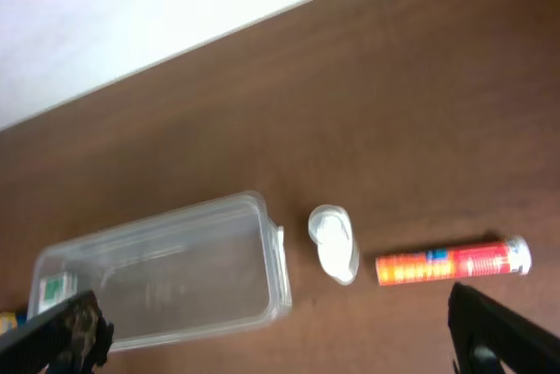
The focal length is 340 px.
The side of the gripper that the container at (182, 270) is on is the left.
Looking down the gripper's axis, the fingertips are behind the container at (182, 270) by 30.1 cm.
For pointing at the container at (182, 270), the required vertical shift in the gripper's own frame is down.
